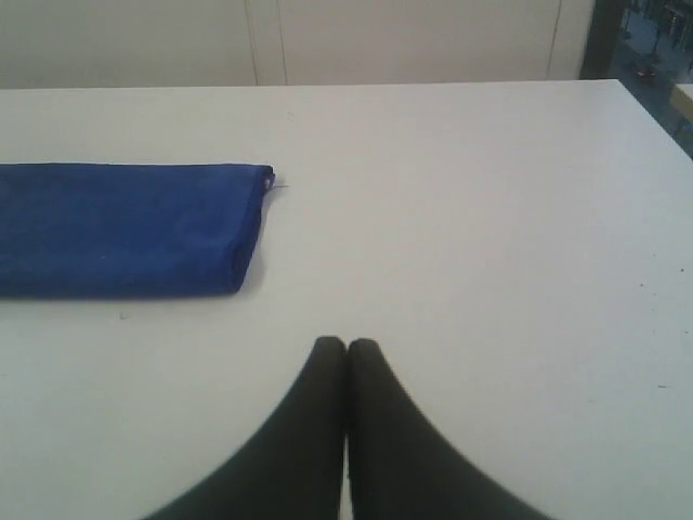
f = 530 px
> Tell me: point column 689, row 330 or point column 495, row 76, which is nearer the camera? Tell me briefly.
Point column 689, row 330 is in front.
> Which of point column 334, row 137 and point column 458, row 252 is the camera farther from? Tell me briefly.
The farther one is point column 334, row 137.
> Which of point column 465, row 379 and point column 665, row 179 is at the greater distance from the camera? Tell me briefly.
Looks like point column 665, row 179.
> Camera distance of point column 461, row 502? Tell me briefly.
62 millimetres.
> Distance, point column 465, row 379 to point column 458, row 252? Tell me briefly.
The distance is about 119 millimetres.
